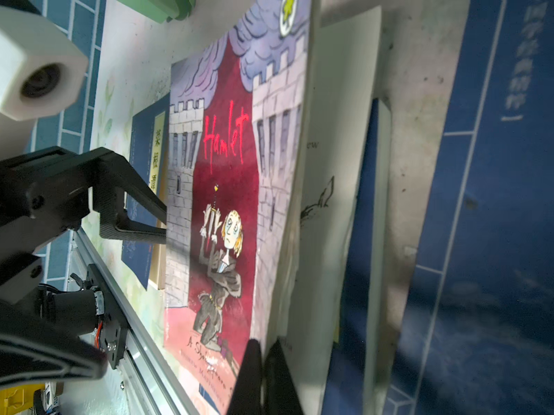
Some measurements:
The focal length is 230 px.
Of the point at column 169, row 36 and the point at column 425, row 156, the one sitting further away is the point at column 169, row 36.
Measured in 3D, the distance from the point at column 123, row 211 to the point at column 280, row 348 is 0.148m.
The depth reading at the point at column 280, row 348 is 0.079m.
